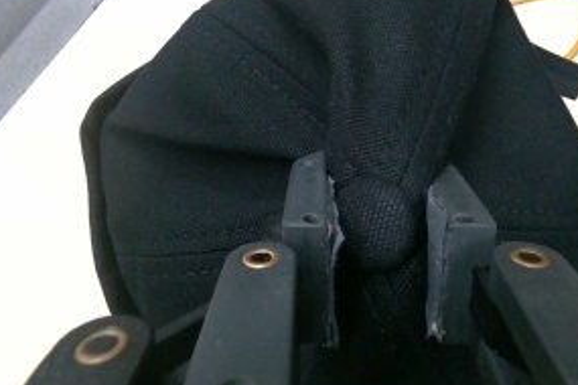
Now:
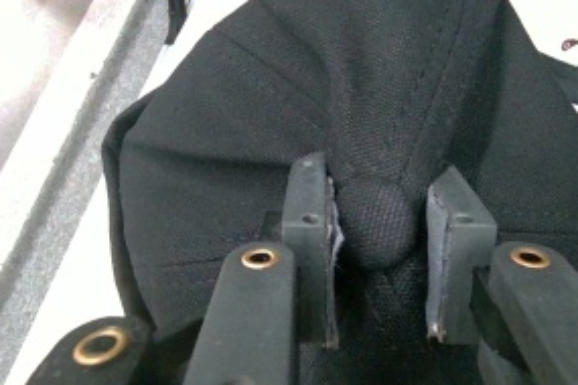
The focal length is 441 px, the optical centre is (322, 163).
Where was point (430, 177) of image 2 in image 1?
moved
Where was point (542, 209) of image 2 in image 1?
moved
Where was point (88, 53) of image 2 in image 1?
out of view
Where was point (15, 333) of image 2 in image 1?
hidden
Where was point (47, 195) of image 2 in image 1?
hidden
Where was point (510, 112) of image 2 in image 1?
moved
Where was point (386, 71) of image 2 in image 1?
moved
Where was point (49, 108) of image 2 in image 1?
out of view
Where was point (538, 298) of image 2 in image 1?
on the gripper
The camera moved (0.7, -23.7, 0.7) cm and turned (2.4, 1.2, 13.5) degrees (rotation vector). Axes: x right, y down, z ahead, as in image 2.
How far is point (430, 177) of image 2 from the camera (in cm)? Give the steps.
Match in image 1: it moved, so can't triangulate
Depth by eye: about 10.6 cm
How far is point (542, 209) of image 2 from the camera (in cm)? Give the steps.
Match in image 1: it moved, so can't triangulate
Depth by eye: about 12.2 cm
